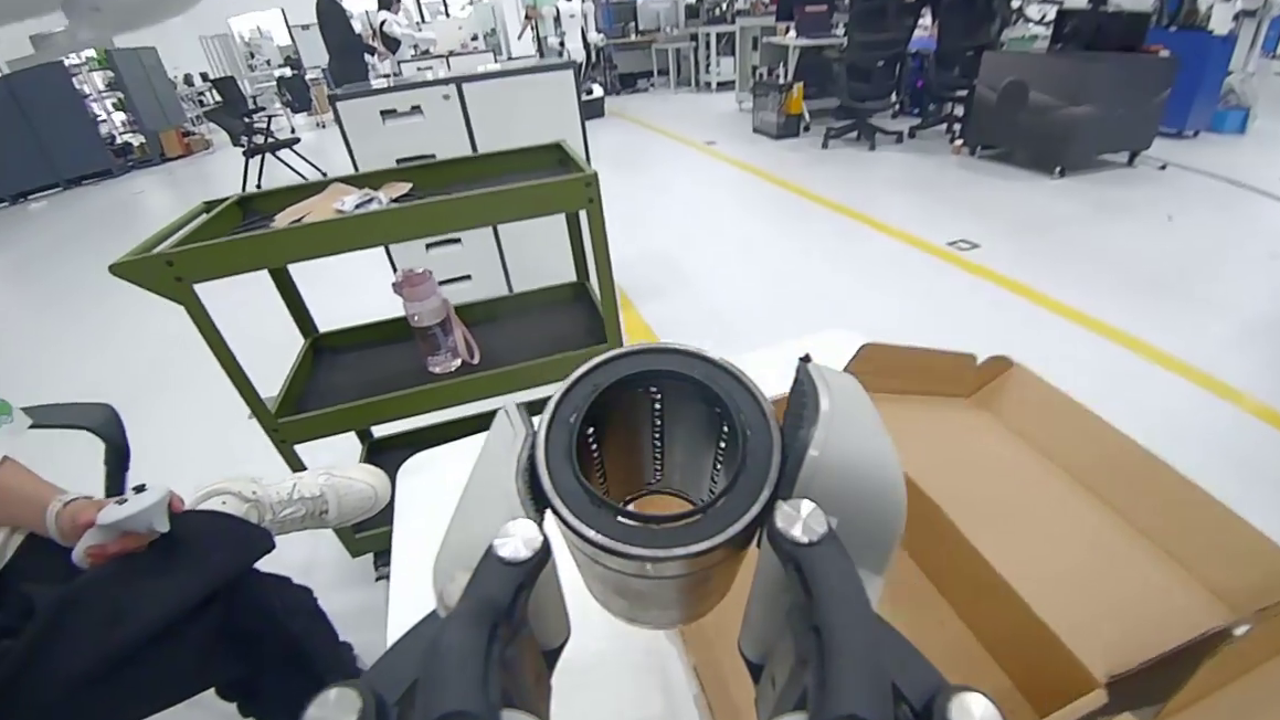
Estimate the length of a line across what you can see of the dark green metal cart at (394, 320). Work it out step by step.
Real size ≈ 64.1 cm
Edge pixels: (215, 354), (613, 280)
Apparent size = √((613 − 215)² + (354 − 280)²) = 405 px
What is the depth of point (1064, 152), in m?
2.778
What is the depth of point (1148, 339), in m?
1.601
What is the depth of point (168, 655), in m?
0.449
